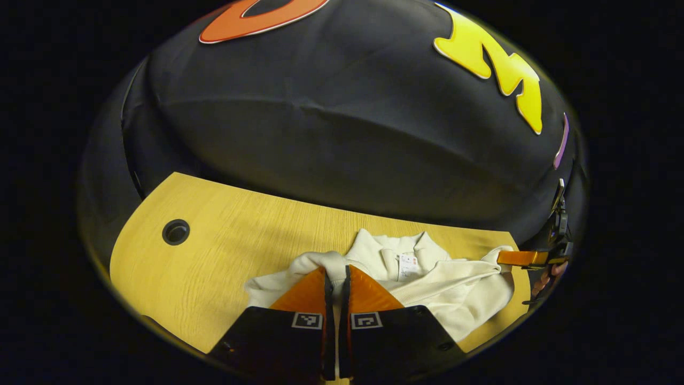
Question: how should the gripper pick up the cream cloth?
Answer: pinch a fold of the fabric gently and lift it slowly so it doesn't snag or slip.

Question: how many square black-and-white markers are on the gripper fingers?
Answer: there are two of them, one on each finger.

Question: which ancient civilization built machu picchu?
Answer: the inca built it in the 15th century.

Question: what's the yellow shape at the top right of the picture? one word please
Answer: letter

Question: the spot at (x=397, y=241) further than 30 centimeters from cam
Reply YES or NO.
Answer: NO.

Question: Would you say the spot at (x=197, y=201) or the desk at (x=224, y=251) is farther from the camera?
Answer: The spot at (x=197, y=201).

